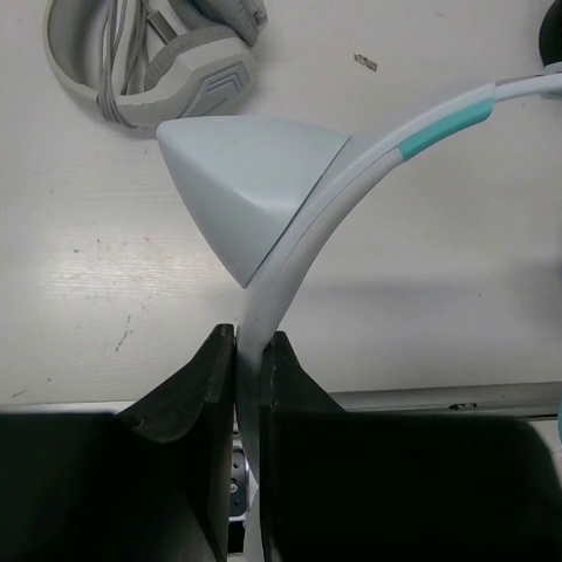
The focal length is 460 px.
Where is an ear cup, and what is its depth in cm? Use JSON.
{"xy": [204, 35], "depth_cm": 43.1}
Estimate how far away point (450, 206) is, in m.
0.546
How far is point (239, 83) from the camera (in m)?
0.463
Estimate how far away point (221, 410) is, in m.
0.082
